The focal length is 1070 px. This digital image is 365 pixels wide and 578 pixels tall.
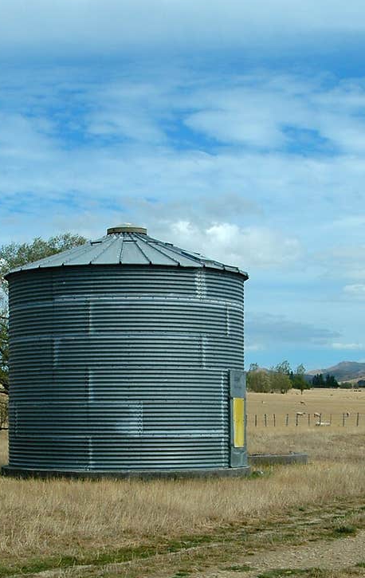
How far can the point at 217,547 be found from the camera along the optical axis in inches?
592

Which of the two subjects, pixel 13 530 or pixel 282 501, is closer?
pixel 13 530

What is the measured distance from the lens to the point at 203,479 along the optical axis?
2406 cm

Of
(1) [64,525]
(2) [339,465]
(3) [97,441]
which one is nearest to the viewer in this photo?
(1) [64,525]

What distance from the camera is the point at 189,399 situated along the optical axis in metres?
24.3

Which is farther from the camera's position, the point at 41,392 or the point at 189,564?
the point at 41,392

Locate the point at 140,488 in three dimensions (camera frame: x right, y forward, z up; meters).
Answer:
(-0.83, 21.24, -3.99)

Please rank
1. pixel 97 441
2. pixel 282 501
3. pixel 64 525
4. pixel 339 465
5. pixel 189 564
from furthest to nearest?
pixel 339 465 > pixel 97 441 > pixel 282 501 > pixel 64 525 > pixel 189 564

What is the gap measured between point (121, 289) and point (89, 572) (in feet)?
39.6

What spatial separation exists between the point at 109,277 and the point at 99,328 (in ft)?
3.88

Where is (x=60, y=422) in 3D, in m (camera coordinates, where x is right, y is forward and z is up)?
(-2.77, 24.26, -3.05)

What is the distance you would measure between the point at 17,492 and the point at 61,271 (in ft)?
21.1

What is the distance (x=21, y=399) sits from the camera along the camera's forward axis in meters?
25.3

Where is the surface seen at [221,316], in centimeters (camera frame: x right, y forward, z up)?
(93, 2554, -65)

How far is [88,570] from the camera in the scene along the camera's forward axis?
42.3ft

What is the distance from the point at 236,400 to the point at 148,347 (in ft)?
9.69

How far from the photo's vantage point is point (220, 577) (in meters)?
12.5

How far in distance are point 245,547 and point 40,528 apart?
3116mm

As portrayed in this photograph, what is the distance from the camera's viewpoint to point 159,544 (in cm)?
1527

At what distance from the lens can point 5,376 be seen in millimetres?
44971

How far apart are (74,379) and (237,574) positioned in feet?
39.1

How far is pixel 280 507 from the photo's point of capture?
1945 cm

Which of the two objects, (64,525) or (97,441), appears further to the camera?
(97,441)
